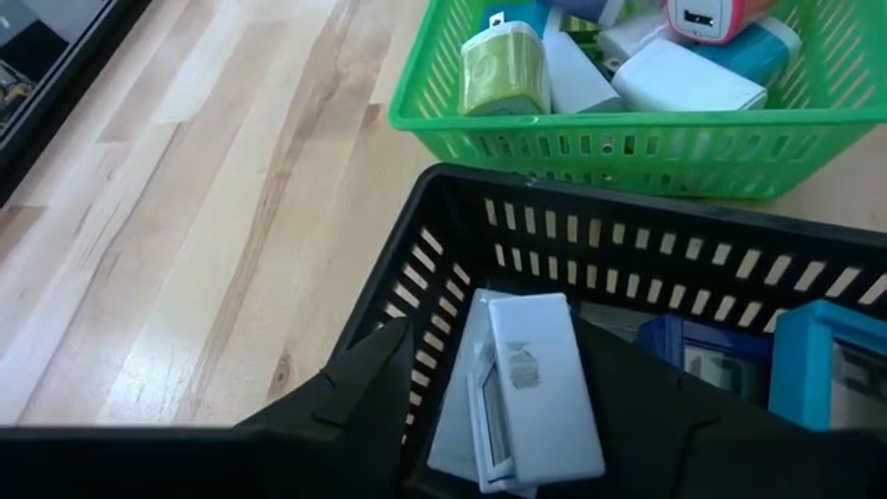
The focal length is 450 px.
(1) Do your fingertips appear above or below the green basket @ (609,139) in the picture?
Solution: In the picture, the fingertips are below the green basket @ (609,139).
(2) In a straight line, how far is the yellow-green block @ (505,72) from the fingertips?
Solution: Distance is 4 in.
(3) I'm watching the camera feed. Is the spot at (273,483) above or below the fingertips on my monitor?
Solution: The spot at (273,483) appears below the fingertips in the shot.
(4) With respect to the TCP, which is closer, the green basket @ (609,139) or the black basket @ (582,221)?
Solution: Should be the black basket.
